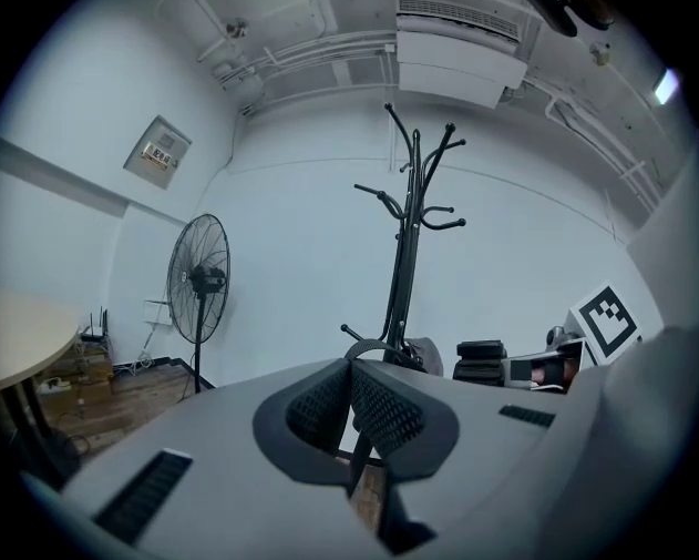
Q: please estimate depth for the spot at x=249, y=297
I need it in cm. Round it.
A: About 119 cm
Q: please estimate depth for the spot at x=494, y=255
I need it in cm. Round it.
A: About 89 cm
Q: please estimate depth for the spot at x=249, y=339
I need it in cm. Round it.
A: About 115 cm
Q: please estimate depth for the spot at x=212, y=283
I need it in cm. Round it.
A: About 91 cm
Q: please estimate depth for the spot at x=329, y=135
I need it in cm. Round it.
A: About 124 cm
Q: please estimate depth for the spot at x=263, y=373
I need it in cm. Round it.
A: About 110 cm
